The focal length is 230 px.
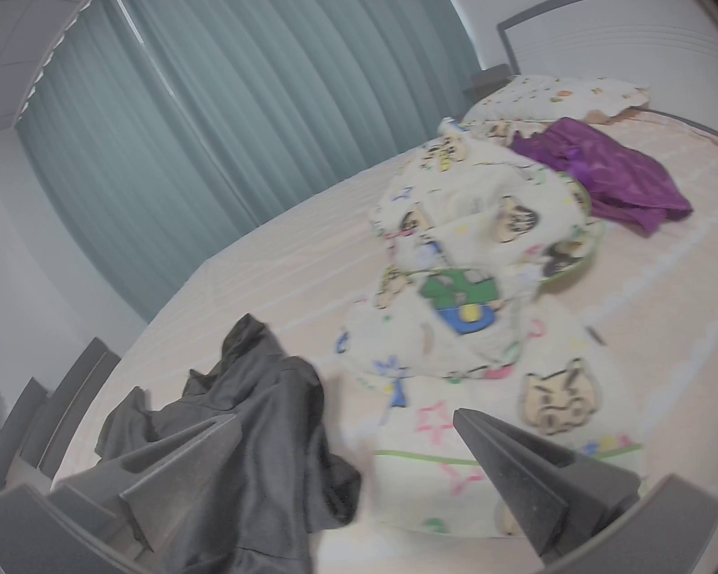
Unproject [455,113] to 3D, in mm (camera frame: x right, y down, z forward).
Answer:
(616, -1083, 1224)

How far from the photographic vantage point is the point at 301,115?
1.124 m

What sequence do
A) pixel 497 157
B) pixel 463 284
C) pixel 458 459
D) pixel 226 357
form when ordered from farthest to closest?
pixel 226 357
pixel 497 157
pixel 463 284
pixel 458 459

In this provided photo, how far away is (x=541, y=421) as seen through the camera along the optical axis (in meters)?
0.099

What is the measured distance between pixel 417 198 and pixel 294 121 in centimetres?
130.1

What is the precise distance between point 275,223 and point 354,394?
950mm

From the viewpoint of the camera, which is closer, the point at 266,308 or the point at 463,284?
the point at 463,284

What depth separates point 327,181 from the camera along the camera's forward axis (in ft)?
4.417

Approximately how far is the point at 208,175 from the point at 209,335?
4.440 feet

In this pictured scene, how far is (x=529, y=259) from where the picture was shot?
0.142 m

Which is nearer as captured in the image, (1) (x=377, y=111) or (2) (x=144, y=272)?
(1) (x=377, y=111)

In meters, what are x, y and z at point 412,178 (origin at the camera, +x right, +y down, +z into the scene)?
(0.066, -0.131, 0.268)

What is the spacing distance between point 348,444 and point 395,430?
0.037 m

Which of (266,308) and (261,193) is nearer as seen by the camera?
(266,308)

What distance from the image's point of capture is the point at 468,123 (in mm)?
881

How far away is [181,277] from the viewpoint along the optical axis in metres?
1.597

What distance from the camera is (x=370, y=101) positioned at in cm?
112.2

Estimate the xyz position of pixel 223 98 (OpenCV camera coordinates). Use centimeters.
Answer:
(-74.9, -109.9, 99.4)

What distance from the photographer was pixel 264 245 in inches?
27.50

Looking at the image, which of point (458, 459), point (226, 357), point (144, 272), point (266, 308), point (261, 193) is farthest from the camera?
point (144, 272)

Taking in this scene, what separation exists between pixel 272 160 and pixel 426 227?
1.362 meters

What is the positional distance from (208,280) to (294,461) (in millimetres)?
800

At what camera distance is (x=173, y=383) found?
0.963 ft
